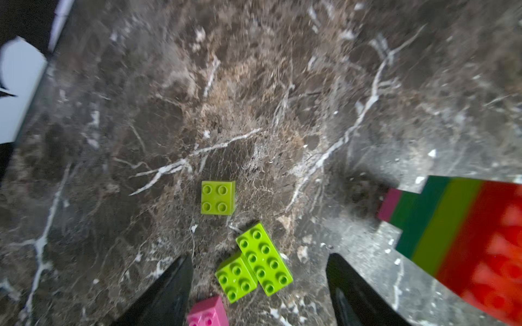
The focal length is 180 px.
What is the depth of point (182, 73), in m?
0.214
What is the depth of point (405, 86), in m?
0.190
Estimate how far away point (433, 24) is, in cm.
18.9
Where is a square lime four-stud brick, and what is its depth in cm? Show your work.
Position in the image: (235, 277)
Edges: (221, 286), (248, 270)
Size in the image = √((248 - 221)² + (286 - 270)²) = 31 px
True size ≈ 3.0 cm
Depth = focal length × true size / size in the image = 180 × 3.0 / 31 = 17.4 cm
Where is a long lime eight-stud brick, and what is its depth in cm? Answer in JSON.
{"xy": [263, 257], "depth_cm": 18.9}
